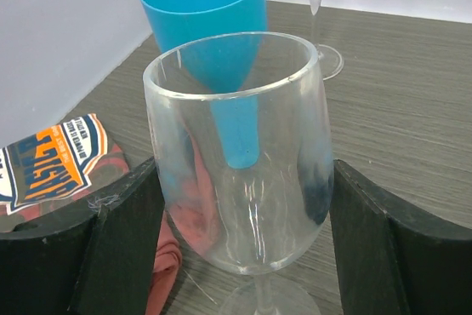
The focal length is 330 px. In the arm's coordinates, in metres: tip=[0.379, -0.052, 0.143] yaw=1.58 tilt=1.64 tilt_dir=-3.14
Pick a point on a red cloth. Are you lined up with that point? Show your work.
Red cloth: at (167, 262)
Going straight down, the gripper lands at: (262, 275)
Offset right in the picture ≈ -0.058 m
Offset up in the picture ≈ -0.006 m (as if seen from straight overhead; perspective puts the point's pixel above the landing spot)
Picture right, in the arm's axes = (cos(yaw), sin(yaw)) = (cos(1.58), sin(1.58)) = (-0.009, 1.000)
Picture up, in the arm's axes = (-sin(yaw), cos(yaw)) = (-1.000, -0.009)
Move = offset right * picture right + offset up * picture up = -0.058 * (-0.009, 1.000) + (-0.006) * (-1.000, -0.009) = (0.007, -0.058) m
Target = tip + move = (0.379, -0.052) + (0.007, -0.058) = (0.386, -0.110) m
Length of the move = sqrt(0.007^2 + (-0.058)^2) = 0.058 m
Lined up (within 0.02 m)? 0.058 >= 0.02, so no
